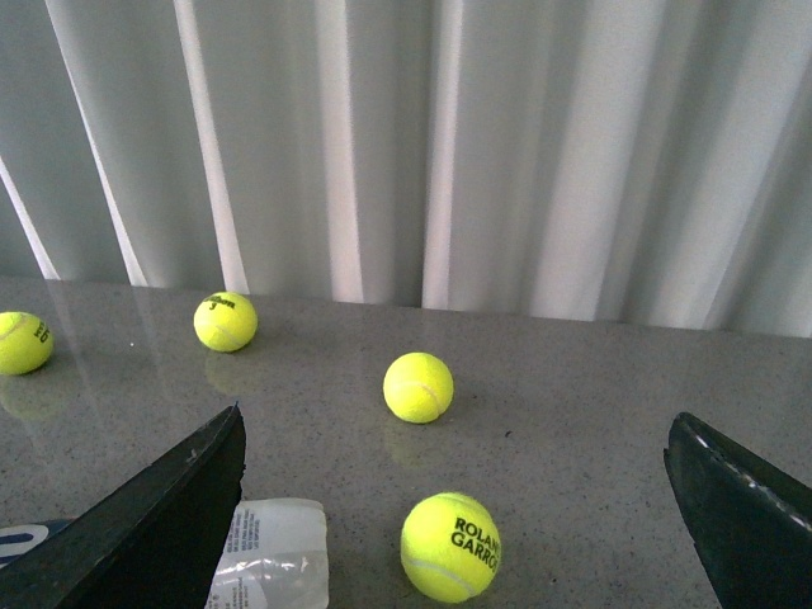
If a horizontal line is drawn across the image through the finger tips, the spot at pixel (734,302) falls above it.
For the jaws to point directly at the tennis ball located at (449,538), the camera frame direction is down.
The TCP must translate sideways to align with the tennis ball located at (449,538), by 2 cm to the right.
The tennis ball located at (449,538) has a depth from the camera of 31 cm.
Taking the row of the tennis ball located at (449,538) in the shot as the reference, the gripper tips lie above it.
